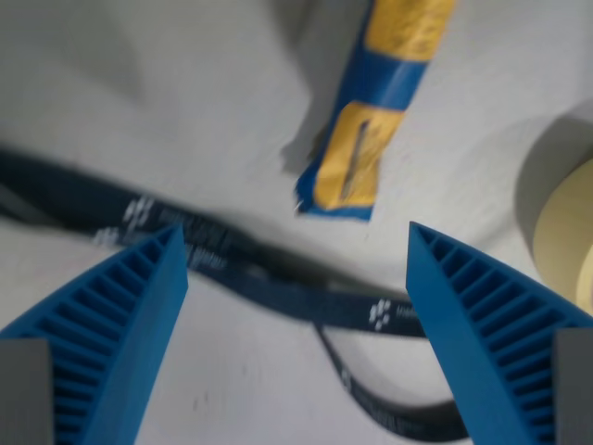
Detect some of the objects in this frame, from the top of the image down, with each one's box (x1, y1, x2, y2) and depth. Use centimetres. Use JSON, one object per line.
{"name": "blue and yellow bar", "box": [296, 0, 455, 221], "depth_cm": 22.5}
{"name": "black lanyard", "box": [0, 150, 468, 442], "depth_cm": 27.6}
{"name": "beige tape roll", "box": [534, 160, 593, 314], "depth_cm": 27.1}

